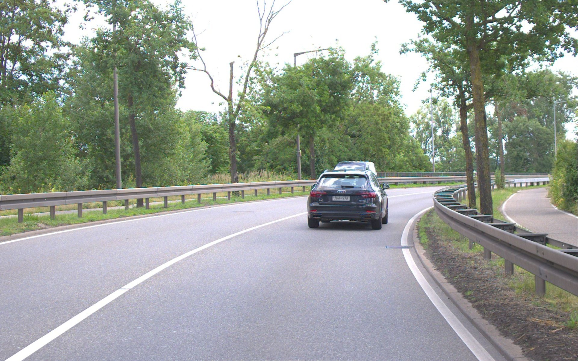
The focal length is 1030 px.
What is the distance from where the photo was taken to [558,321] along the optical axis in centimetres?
907

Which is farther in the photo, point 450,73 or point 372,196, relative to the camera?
point 450,73

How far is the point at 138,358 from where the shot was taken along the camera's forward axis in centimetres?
802

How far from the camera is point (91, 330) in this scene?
9248mm

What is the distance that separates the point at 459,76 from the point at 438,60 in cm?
256

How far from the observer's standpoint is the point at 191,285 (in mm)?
12819

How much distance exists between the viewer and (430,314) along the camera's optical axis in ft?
34.6

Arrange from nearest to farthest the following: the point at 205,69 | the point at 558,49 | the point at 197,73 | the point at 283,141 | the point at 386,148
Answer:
the point at 558,49, the point at 197,73, the point at 205,69, the point at 283,141, the point at 386,148

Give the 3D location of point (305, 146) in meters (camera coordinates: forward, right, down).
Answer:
(68.30, 1.20, -1.96)

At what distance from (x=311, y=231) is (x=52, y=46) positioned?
1539 inches

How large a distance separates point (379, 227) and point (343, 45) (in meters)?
33.3

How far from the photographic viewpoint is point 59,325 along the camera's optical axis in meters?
9.54

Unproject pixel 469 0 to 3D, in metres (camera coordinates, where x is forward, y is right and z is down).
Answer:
(19.59, 3.46, -3.33)

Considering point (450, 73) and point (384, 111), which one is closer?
point (450, 73)

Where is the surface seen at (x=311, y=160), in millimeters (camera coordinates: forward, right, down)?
(68336, 1611, -1102)

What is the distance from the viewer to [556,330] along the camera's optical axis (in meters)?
8.64

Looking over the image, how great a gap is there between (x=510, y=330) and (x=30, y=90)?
52.9 m

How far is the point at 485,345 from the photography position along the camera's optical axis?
8846 millimetres

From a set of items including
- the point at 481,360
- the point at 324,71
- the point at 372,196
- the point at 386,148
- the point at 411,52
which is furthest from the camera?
the point at 386,148

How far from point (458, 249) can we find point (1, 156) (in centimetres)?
3470

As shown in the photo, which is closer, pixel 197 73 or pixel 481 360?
pixel 481 360

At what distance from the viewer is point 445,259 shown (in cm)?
1560

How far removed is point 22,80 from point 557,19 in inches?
1643
